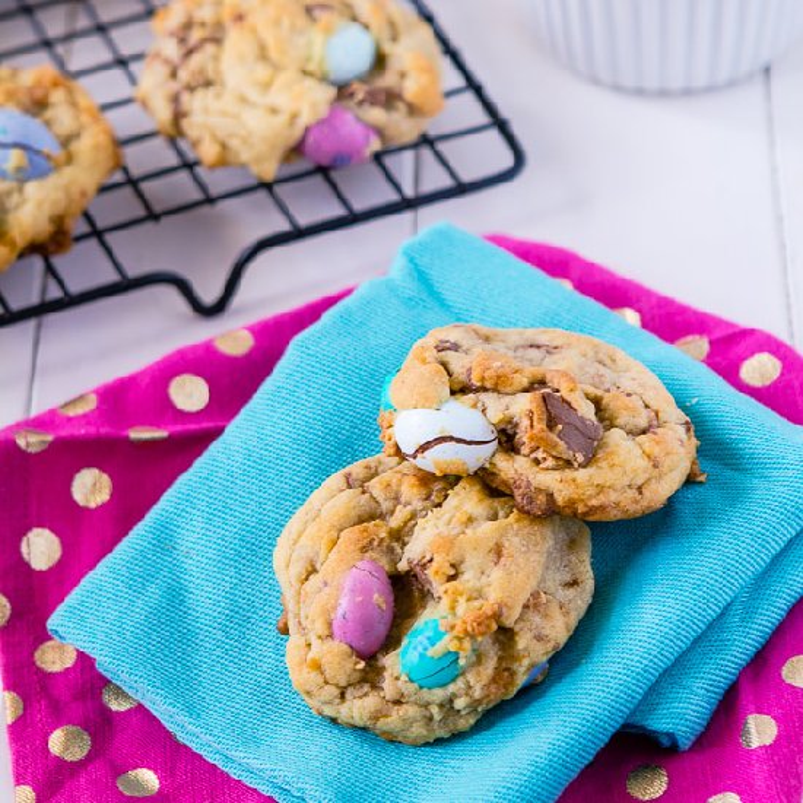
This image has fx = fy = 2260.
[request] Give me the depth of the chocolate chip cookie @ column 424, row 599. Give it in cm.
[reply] Roughly 53.6 cm.
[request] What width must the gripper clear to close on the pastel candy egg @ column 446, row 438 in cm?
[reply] About 1.8 cm.
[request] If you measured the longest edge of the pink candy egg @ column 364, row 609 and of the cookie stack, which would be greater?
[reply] The bigger one is the cookie stack.
